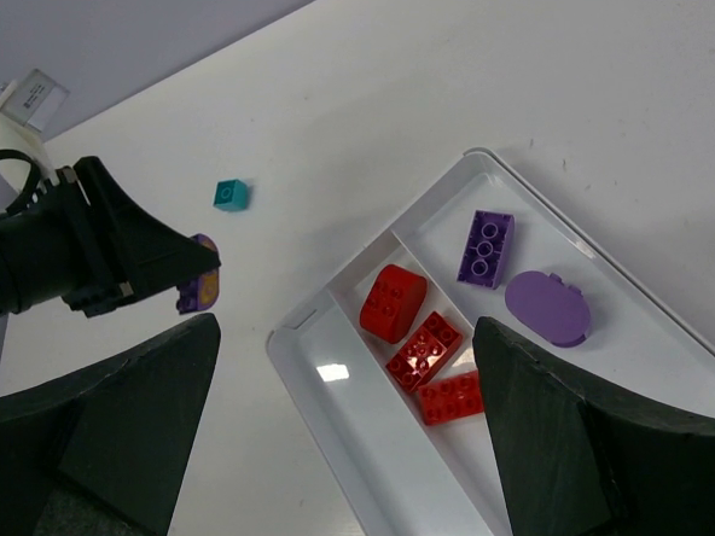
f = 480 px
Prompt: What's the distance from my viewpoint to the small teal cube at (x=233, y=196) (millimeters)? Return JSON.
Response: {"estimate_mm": 544}

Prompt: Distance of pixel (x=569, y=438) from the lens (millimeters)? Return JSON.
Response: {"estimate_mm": 79}

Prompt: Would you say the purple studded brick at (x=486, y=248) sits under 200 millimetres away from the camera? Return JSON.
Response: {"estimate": false}

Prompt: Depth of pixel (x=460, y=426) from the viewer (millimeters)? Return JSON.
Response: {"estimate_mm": 373}

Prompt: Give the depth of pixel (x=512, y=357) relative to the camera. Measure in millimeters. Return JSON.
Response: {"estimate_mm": 110}

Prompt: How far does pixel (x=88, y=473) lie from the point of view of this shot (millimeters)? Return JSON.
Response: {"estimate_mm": 82}

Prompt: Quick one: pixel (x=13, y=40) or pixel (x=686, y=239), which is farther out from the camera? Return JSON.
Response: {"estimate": "pixel (x=13, y=40)"}

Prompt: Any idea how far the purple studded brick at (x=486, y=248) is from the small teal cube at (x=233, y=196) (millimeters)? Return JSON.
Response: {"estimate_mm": 298}

